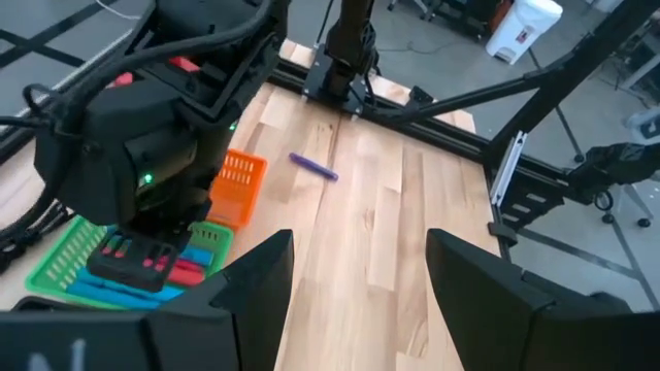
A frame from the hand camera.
1. Which way, and how far, should the hand shift sideways to be centered on the orange bin at (237, 183)? Round it.
Close to 15 centimeters to the left.
2. What forward advance puts the fingertips level with the orange bin at (237, 183)? Round it.
36 centimeters from the fingertips.
